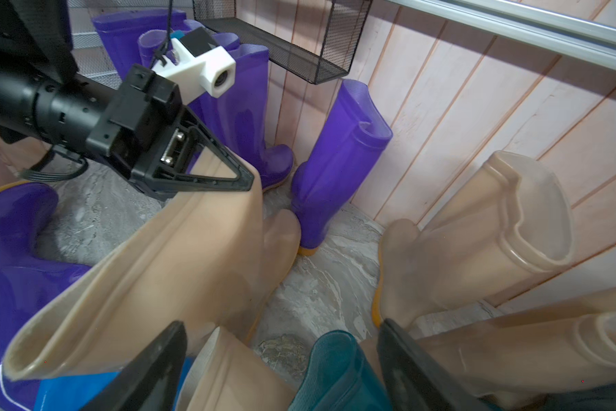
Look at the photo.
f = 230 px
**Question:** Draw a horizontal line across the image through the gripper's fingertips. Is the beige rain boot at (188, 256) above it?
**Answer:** Yes.

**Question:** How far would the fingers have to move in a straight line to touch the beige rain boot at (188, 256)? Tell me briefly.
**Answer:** From the fingertips, the distance to the beige rain boot at (188, 256) comes to 10.2cm.

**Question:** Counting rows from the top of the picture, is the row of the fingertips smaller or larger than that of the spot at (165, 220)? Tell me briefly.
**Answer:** The row number is larger for the fingertips.

